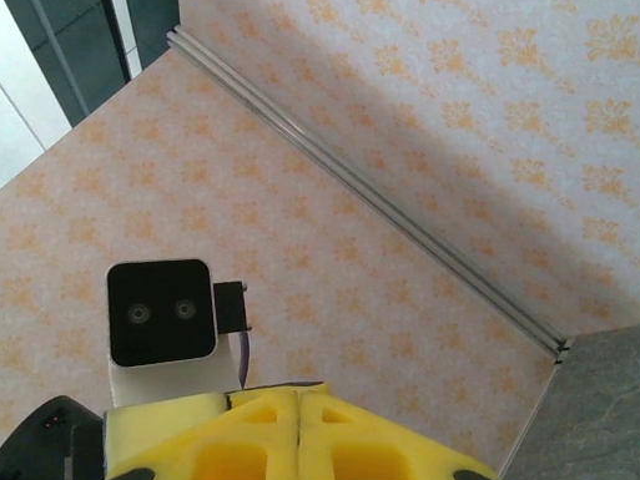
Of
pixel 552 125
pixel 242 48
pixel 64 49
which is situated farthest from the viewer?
pixel 64 49

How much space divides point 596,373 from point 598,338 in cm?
7.9

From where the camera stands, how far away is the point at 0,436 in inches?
27.92

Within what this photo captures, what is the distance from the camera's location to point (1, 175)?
246.7cm

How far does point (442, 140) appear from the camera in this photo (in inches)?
28.81

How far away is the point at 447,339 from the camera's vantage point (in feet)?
2.956

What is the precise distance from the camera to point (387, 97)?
738 mm

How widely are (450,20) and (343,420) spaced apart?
23.12 inches

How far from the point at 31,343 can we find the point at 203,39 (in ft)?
2.055

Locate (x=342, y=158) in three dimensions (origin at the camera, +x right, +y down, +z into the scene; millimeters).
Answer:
(42, -155, 934)

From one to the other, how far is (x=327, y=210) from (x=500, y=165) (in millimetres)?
338

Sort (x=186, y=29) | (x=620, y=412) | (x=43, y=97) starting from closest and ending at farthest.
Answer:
1. (x=620, y=412)
2. (x=186, y=29)
3. (x=43, y=97)

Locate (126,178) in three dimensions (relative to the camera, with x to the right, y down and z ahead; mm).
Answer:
(-348, -110, 862)

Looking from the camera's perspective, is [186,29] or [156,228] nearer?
[156,228]

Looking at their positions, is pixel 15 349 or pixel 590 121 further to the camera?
pixel 15 349

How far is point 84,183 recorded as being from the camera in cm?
84.3

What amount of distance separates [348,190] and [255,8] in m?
0.363

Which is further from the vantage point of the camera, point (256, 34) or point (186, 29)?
point (186, 29)

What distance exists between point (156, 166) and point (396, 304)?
506mm

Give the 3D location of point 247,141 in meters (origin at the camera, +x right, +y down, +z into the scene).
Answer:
(-0.140, -0.190, 0.931)

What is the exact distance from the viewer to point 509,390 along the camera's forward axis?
2.943 feet

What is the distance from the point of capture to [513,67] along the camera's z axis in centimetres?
56.5

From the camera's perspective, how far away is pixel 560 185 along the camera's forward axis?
65.3 centimetres
